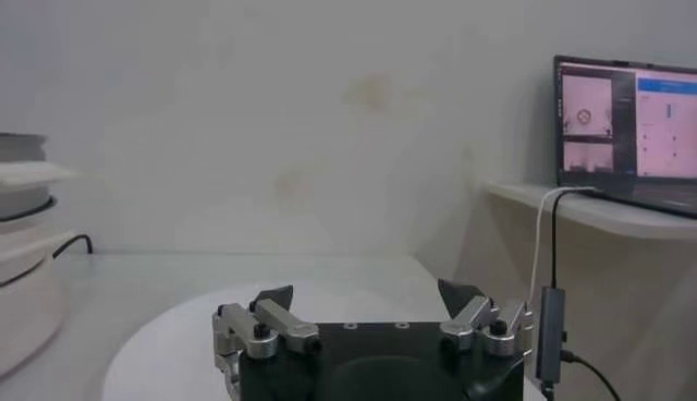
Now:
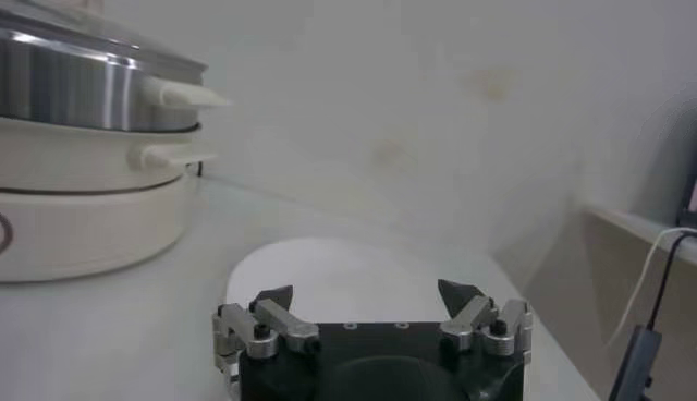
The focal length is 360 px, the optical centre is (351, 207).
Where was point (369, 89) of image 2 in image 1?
[254, 123]
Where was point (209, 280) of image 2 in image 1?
[98, 370]
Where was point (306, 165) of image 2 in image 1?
[208, 212]
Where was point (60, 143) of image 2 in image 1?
out of view
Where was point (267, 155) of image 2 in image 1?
[164, 212]
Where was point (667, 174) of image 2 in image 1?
[541, 143]
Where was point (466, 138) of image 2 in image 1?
[361, 150]
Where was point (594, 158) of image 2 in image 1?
[478, 142]
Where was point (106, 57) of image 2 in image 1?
out of view
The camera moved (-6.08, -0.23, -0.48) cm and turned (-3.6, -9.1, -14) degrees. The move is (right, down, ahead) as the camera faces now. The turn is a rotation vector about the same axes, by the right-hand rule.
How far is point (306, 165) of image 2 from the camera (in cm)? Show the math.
Match in image 1: (208, 212)
Lens distortion: small
With the camera's turn undone = (208, 212) rotated by (3.6, 9.1, 14) degrees = (275, 163)
Disparity in x = 275 - 306 = -31 px
Pixels from centre = 275 - 351 = -76 px
Depth = (focal length * move right - pixels from centre * move ahead) / disparity = (360 * (-6.08) - (-76) * (-0.48)) / (-31) = (-2188.8 - 36.48) / (-31) = -2225.28 / (-31) = 71.8 cm
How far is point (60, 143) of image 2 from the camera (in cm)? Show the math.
Match in image 1: out of view, so can't triangulate
Depth by eye ≈ 28.6 cm
